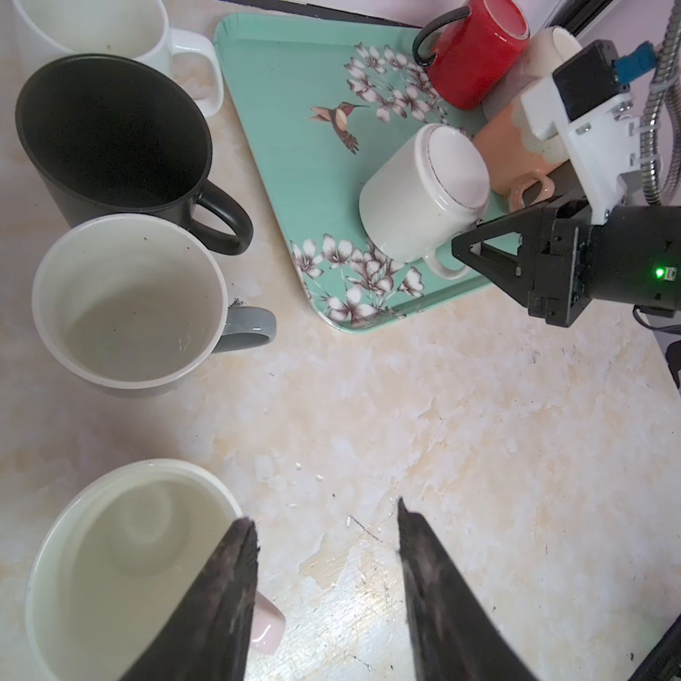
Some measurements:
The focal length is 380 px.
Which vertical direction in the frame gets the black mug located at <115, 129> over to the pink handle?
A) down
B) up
A)

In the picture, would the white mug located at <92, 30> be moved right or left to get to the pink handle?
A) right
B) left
A)

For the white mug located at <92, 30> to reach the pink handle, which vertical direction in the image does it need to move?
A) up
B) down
B)

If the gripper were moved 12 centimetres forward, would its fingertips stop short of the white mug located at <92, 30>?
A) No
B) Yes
B)

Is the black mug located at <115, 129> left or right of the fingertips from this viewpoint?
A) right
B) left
B)

